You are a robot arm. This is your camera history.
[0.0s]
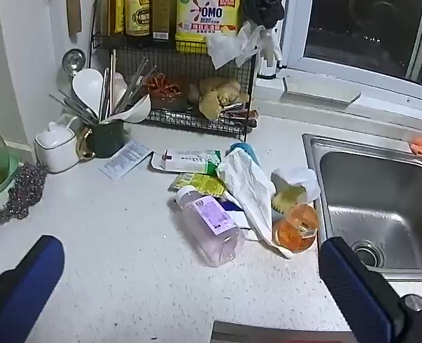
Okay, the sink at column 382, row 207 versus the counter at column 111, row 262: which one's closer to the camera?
The counter, I think.
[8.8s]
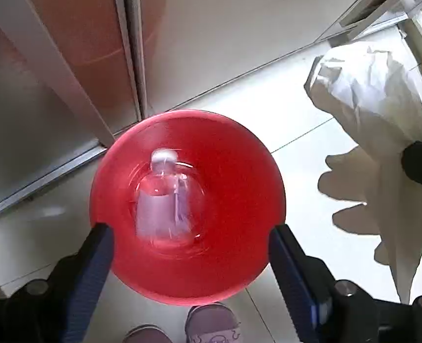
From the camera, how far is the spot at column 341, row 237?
About 60.4 centimetres from the camera.
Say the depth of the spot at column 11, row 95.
18.0 centimetres.
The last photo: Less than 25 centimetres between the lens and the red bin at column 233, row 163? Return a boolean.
false
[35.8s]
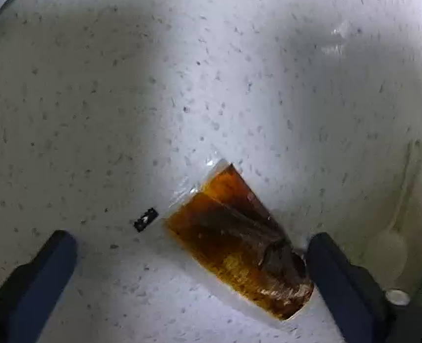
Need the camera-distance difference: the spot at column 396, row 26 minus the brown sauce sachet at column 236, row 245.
Close to 2.7 centimetres.
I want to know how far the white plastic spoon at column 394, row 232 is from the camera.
12.1 centimetres, roughly.
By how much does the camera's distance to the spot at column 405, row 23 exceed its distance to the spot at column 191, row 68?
It's 2.3 centimetres farther away.
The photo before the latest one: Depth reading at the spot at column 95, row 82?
The depth is 25.7 centimetres.
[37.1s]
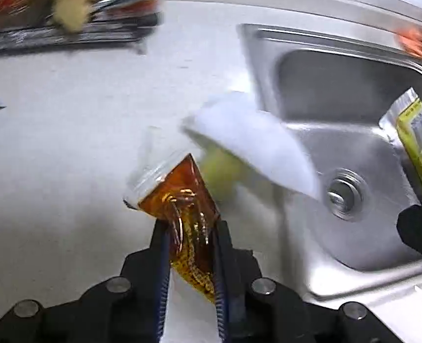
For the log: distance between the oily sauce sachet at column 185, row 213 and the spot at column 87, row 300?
About 5.2 centimetres, straight-line.
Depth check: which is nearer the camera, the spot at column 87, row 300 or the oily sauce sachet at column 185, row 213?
The spot at column 87, row 300 is the nearer one.
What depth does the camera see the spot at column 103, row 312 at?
6.6 centimetres or so.
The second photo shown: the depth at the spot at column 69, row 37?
16.8 centimetres, roughly.
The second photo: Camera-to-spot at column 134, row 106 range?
39.3 centimetres from the camera.
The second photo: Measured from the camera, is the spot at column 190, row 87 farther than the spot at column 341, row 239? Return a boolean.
false
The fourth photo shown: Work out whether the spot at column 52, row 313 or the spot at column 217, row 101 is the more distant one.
That would be the spot at column 217, row 101.
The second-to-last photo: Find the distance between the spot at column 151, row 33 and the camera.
Depth: 10.2 centimetres.
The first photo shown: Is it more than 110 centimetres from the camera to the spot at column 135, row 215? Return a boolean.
false
